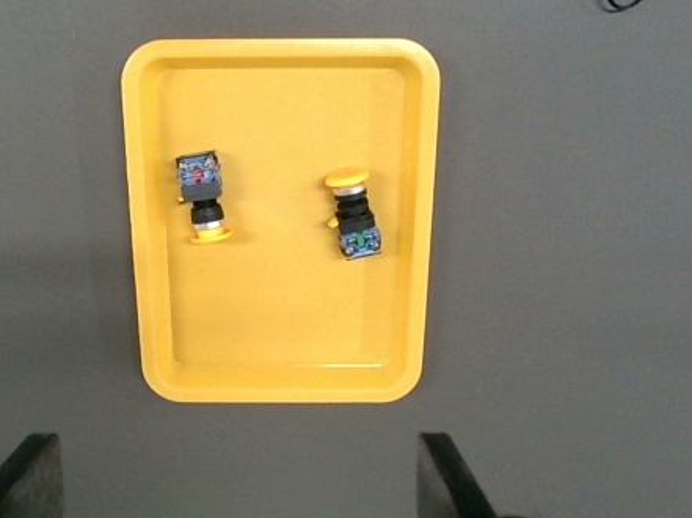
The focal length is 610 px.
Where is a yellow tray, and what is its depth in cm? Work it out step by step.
Position in the image: (261, 316)
Endpoints: (280, 40), (280, 401)
Apparent span = 401 − 40 = 361 px
True span ≈ 33.1 cm
Distance = focal length × true span ÷ apparent span = 610 × 33.1 ÷ 361 = 55.9 cm
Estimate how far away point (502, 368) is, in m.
0.600
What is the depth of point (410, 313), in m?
0.558
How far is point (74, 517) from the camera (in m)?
0.660
